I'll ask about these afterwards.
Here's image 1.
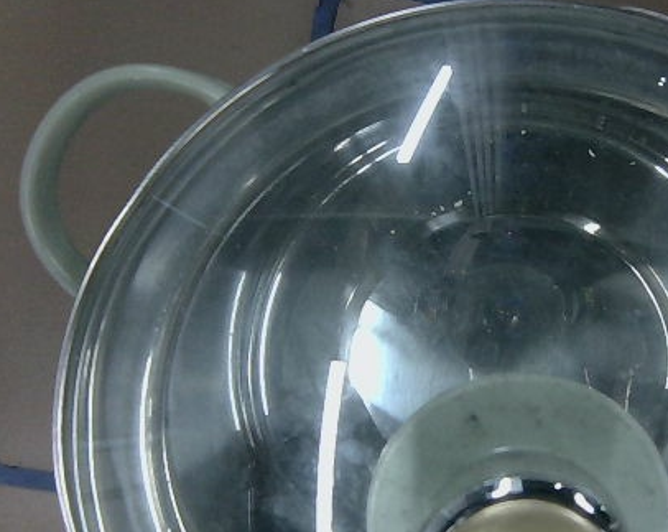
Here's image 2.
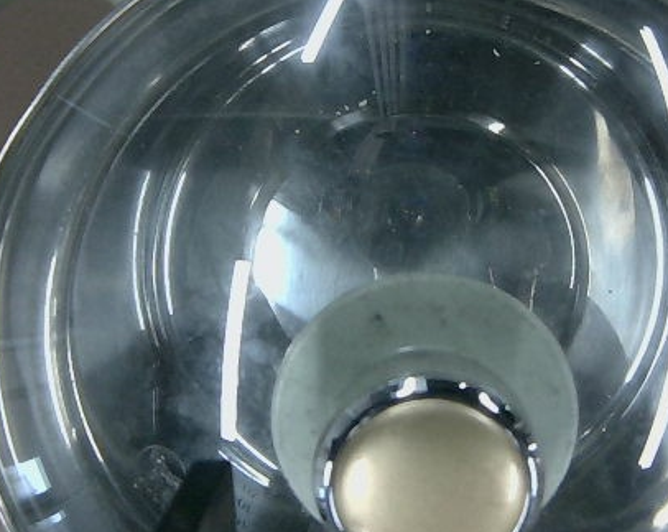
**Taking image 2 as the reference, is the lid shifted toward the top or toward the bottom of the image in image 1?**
toward the bottom

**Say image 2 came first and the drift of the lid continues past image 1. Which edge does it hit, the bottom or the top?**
the bottom

